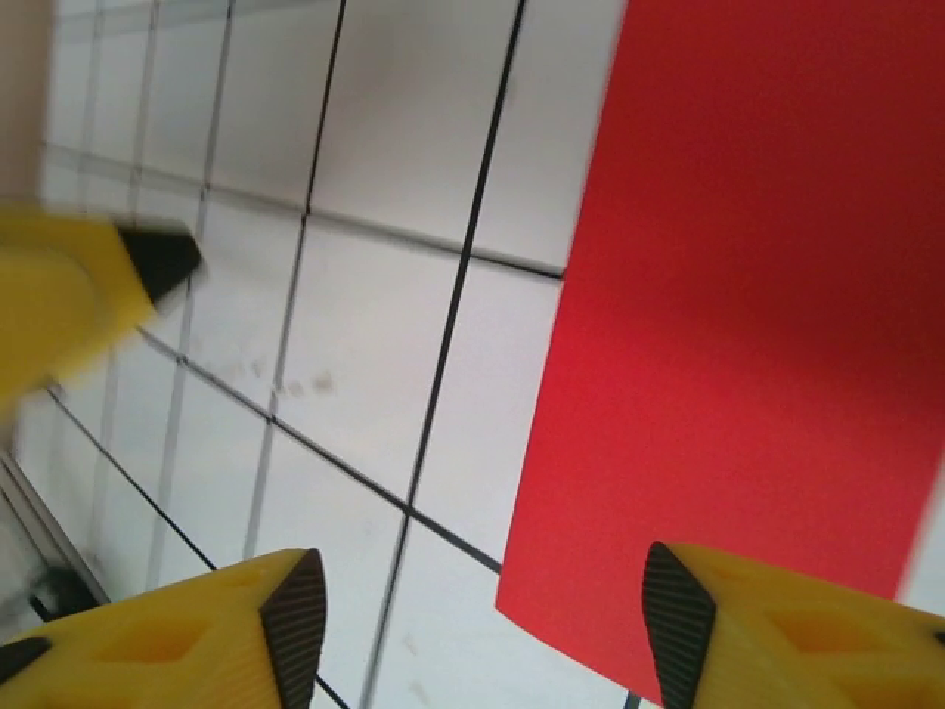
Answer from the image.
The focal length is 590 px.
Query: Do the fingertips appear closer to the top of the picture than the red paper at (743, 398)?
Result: No.
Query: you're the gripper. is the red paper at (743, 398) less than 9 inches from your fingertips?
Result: Yes.
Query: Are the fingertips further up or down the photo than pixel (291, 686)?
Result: Up.
